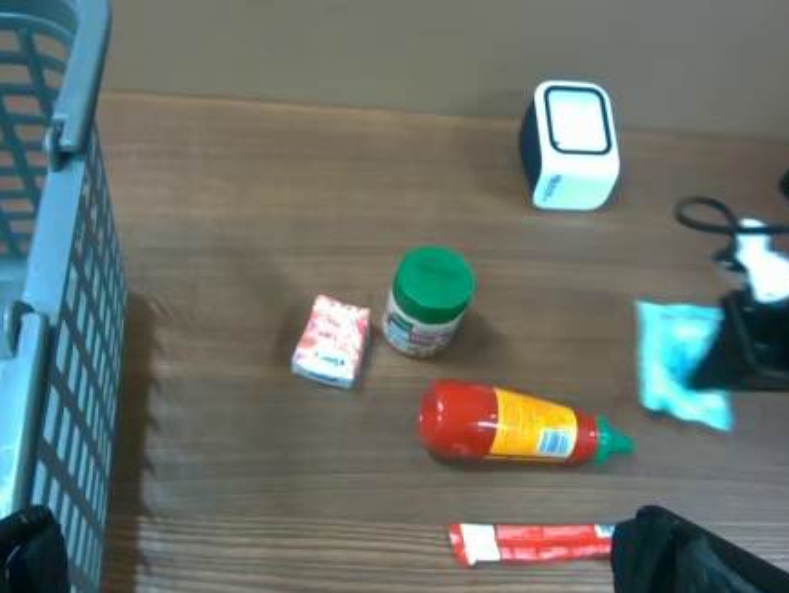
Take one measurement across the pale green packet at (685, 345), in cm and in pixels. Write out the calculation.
True size ≈ 11.3 cm
Opposite edges: (685, 304), (685, 419)
Size in pixels = 419 - 304 = 115 px
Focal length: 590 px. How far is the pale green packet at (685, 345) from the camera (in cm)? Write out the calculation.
Distance = focal length · true size / size in pixels = 590 · 11.3 / 115 = 58.0 cm
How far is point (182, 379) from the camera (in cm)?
51.3
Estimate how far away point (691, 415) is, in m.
0.532
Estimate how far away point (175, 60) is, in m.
0.679
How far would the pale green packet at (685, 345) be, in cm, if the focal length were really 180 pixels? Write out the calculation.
Distance = focal length · true size / size in pixels = 180 · 11.3 / 115 = 17.7 cm
